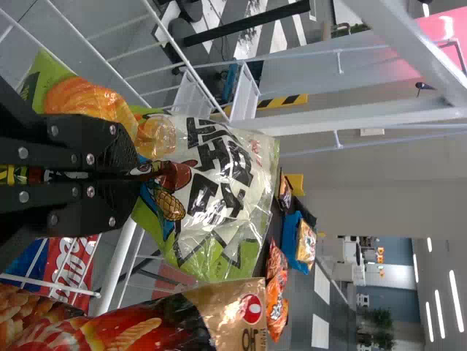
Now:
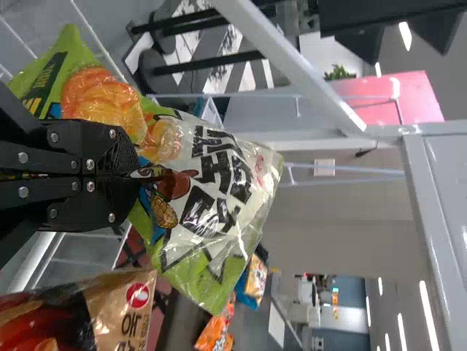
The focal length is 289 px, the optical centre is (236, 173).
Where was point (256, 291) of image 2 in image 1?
[307, 257]
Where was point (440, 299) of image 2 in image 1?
out of view
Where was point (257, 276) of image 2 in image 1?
[308, 242]
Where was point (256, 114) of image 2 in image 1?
[293, 75]
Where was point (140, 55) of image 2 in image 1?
[169, 26]
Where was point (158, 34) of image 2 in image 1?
[184, 1]
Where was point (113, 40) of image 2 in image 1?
[142, 13]
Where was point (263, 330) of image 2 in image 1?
[308, 289]
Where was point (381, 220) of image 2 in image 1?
[439, 179]
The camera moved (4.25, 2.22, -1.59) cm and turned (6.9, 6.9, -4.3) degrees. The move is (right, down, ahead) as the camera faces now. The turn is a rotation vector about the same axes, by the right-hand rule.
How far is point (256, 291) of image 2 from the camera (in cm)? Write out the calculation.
Match in image 1: (307, 257)
Lens distortion: small
Corrected for the turn = (307, 257) rotated by (-6.9, -6.9, 4.3) degrees = (265, 298)
Disparity in x = 265 - 256 = 9 px, too small to triangulate
Depth by eye ≈ 133.3 cm
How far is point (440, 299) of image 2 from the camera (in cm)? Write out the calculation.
Match in image 1: out of view, so can't triangulate
Depth by eye ≈ 17.1 cm
